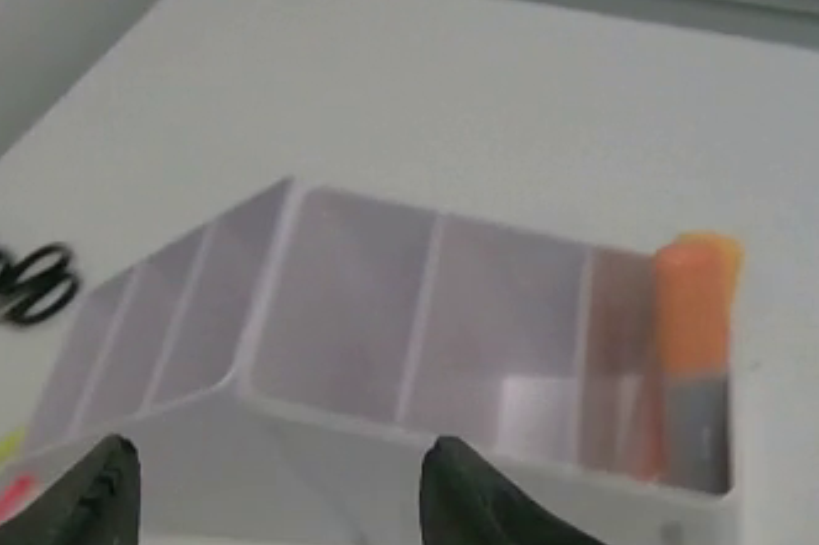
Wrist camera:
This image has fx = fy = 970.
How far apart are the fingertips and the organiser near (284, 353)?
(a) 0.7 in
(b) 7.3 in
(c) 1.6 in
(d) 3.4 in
b
